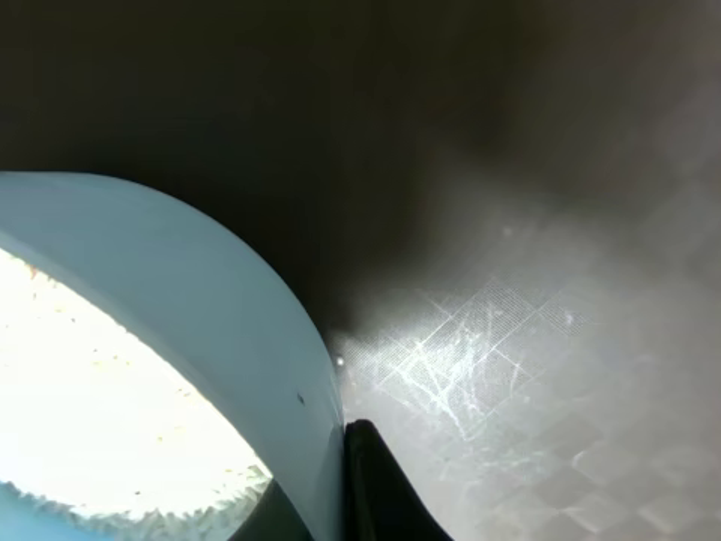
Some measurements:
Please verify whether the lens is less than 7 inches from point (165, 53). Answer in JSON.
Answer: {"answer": true}
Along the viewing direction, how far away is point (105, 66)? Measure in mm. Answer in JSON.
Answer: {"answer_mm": 88}
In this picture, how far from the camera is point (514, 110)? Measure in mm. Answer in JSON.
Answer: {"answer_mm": 87}
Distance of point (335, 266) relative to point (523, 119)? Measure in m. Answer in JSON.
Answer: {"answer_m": 0.045}
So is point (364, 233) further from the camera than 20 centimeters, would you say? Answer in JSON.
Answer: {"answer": false}
